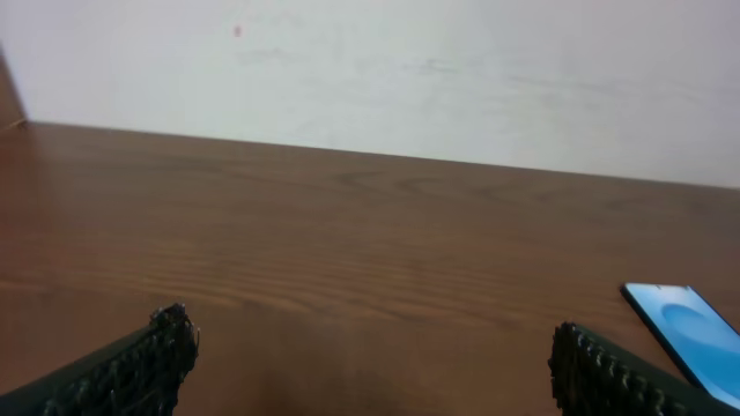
Measured along the approach axis, the fingertips are short of the phone by 0.172 metres.
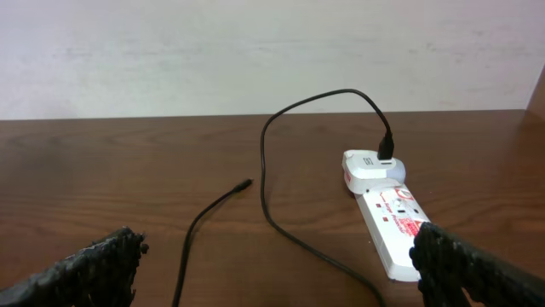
Measured along the approach axis, the fingertips are short of the black plug at (385,154) by 0.240 metres.
